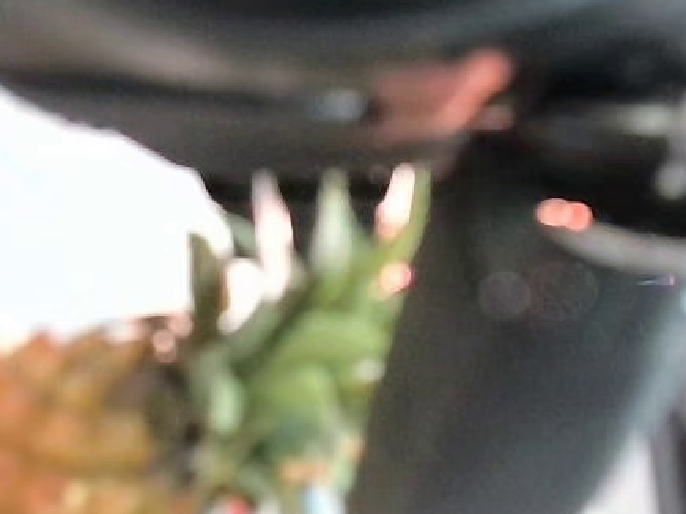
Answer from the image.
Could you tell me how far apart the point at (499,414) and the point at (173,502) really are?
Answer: 3.5 inches.
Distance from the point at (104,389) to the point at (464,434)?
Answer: 3.4 inches.
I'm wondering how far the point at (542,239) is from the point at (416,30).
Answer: 1.0 inches.
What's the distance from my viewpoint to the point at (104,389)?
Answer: 4.3 inches.
